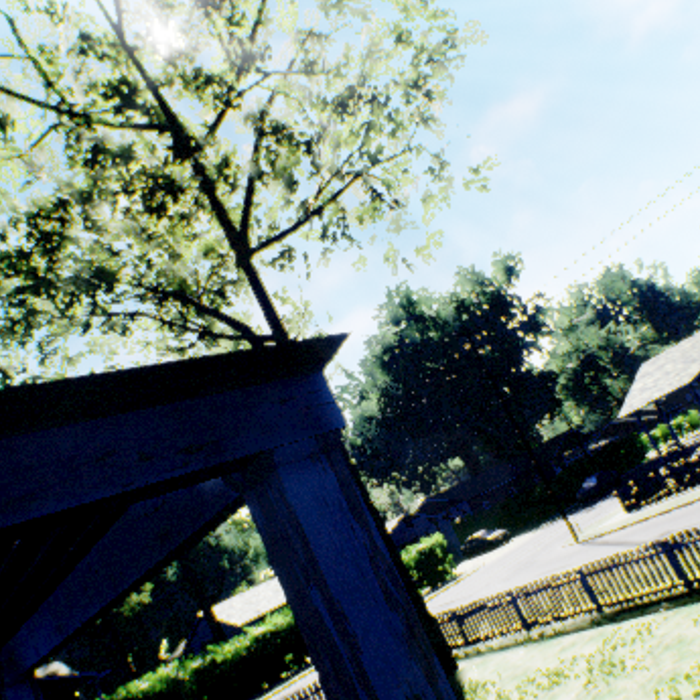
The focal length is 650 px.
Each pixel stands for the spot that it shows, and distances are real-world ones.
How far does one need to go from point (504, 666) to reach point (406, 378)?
62.6 metres

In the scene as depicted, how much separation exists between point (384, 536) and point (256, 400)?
17469 millimetres

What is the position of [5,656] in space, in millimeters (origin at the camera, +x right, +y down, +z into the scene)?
(-3001, 2700, 5704)

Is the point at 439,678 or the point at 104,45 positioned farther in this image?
the point at 104,45

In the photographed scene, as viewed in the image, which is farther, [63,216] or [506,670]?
[63,216]

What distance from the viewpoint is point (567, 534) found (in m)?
35.3

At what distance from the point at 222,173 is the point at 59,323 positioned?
11.3 m

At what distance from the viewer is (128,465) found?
62.5 inches

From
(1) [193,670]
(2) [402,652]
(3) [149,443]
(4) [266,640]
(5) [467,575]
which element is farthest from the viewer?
(5) [467,575]

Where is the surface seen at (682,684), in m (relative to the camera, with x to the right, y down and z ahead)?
(5.12, 5.16, 9.37)

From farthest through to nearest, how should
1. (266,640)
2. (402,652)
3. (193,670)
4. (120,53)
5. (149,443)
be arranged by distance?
(266,640) > (193,670) > (120,53) > (402,652) > (149,443)

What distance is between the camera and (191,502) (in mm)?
2551

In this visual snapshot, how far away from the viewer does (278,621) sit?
34.9 meters

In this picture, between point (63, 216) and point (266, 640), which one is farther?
point (266, 640)

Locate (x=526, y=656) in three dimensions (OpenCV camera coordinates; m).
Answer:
(4.34, 7.53, 15.20)

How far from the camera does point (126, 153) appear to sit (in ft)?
55.8

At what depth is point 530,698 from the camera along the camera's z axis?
12.1m

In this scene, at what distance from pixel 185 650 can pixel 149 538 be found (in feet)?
200

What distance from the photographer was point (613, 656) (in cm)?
1214

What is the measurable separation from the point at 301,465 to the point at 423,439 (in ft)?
244

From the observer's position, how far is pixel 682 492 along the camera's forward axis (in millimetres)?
29702

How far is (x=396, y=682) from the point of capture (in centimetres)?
170

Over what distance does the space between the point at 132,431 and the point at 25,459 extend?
0.25 m
